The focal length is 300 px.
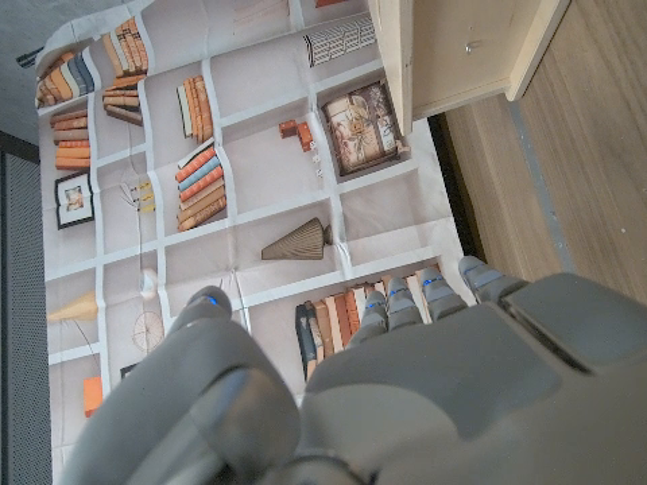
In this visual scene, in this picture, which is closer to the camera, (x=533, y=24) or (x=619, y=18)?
(x=619, y=18)

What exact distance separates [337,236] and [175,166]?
1.210 ft

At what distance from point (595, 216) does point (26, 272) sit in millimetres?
1629

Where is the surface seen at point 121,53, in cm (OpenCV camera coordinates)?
(-44.0, -38.3, 72.8)

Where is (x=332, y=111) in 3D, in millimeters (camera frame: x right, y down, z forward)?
(19, -217, 551)

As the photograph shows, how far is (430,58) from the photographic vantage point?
227mm

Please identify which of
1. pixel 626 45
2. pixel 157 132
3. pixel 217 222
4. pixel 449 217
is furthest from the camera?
pixel 157 132

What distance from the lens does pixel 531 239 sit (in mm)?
302

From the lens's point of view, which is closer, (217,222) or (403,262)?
(403,262)

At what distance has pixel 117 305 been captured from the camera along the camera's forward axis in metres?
0.617

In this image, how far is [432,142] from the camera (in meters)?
0.503

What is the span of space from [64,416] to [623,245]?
85.4 cm

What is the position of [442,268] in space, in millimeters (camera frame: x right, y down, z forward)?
(191, 39, 456)

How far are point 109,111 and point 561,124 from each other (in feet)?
2.747

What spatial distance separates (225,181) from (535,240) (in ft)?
1.742

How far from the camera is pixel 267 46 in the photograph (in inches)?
24.63

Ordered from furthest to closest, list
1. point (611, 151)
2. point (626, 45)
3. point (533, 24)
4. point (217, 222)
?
point (217, 222)
point (533, 24)
point (611, 151)
point (626, 45)

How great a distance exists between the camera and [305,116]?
1.858ft

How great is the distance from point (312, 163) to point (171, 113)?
326 millimetres

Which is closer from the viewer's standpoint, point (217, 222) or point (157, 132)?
point (217, 222)

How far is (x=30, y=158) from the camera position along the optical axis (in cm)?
132.7

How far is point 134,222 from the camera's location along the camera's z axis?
2.131 feet

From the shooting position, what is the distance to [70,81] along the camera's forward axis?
0.762 m
